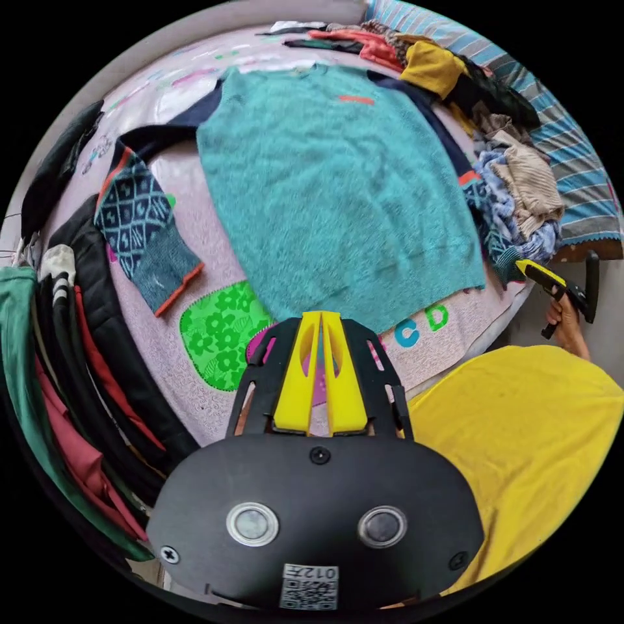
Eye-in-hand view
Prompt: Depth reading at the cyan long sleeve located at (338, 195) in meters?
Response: 0.25 meters

